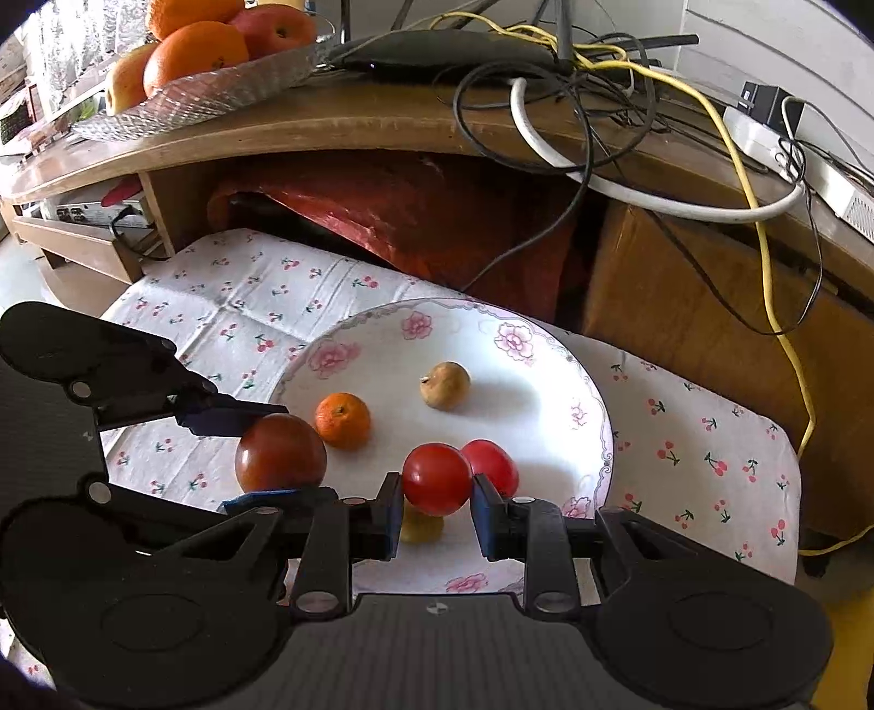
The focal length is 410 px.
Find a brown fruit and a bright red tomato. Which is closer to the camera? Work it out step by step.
Brown fruit: at (446, 385), depth ≈ 22.3 cm
Bright red tomato: at (437, 478), depth ≈ 13.9 cm
Depths: 13.9 < 22.3
Closer to the camera: bright red tomato
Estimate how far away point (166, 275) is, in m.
0.31
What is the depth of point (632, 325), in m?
0.24
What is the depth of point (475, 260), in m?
0.33
